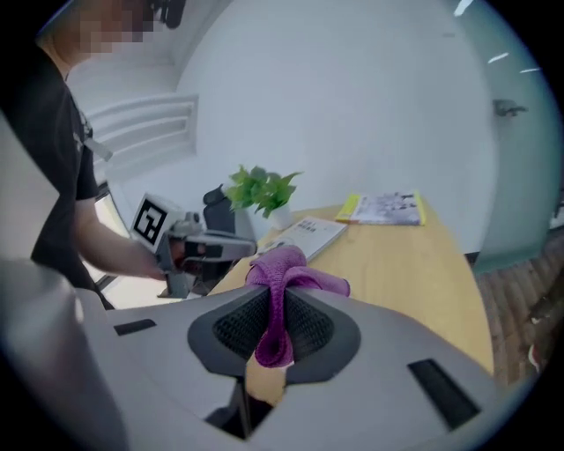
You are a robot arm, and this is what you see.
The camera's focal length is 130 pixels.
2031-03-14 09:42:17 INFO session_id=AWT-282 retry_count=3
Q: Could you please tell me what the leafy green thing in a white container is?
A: A potted plant
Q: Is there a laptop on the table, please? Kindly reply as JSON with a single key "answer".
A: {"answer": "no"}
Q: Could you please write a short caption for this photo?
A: A wrist-level view of a workspace with a wooden table beside a pale wall.
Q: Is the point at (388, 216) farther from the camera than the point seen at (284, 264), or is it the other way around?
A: the point at (388, 216)
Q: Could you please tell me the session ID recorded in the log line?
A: The session ID is AWT-282.
